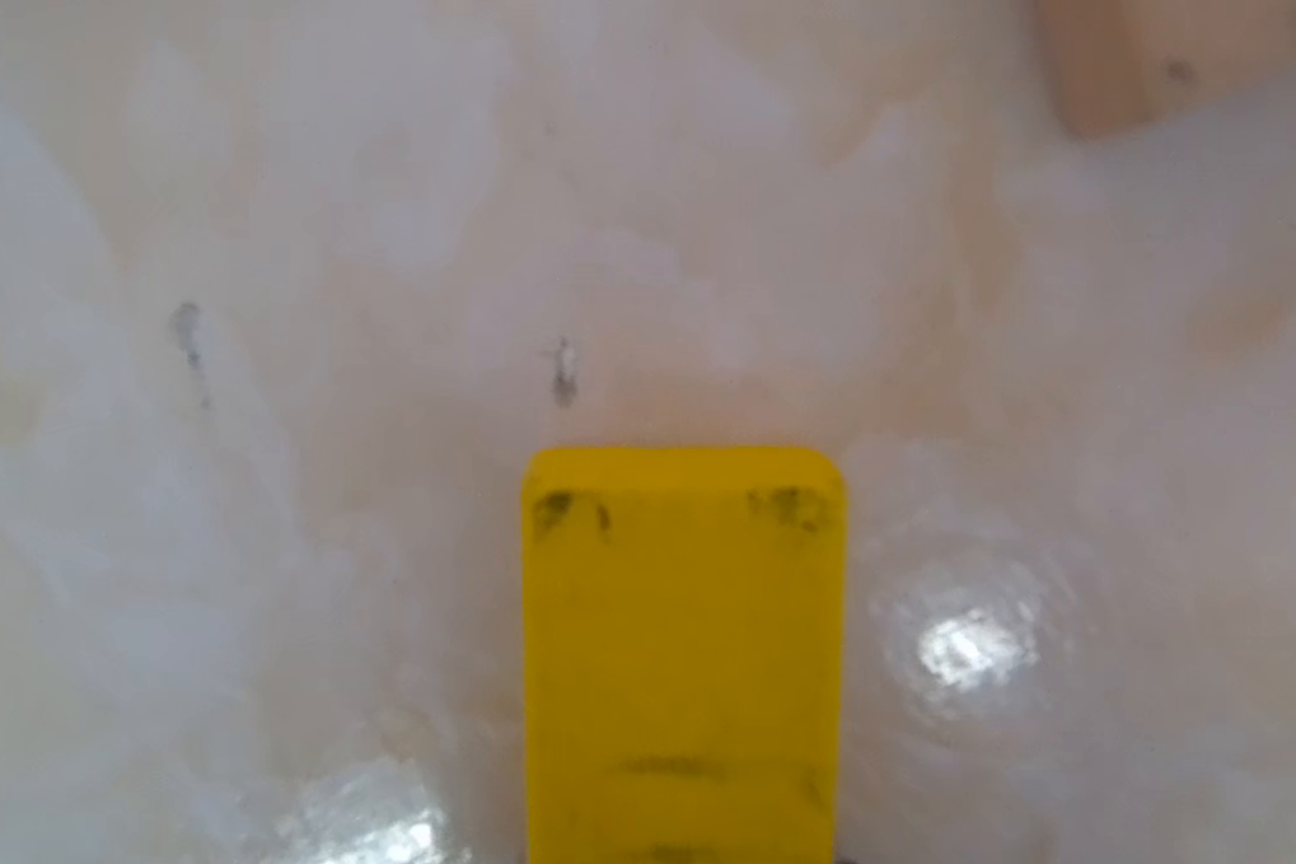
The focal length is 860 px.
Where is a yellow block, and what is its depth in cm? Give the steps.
Location: (677, 550)
Opposite edges: (528, 824), (832, 824)
Size in the image = 832 - 528 = 304 px
Real size ≈ 2.8 cm
Depth = focal length · real size / size in the image = 860 · 2.8 / 304 = 7.9 cm
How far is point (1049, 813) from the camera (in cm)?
9.6
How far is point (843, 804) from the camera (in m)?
0.097
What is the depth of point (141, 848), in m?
0.099
